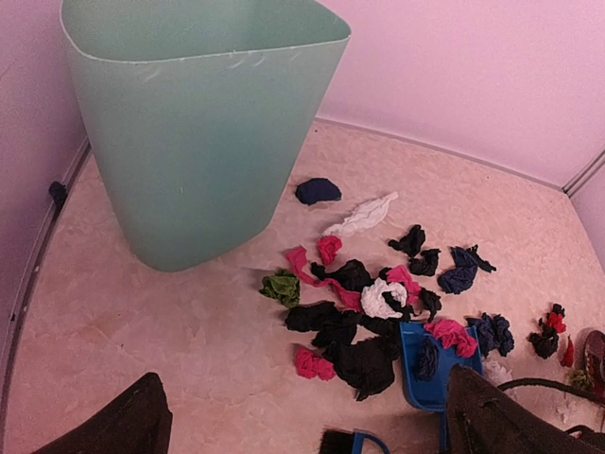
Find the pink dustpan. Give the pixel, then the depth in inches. I can't spot any pink dustpan.
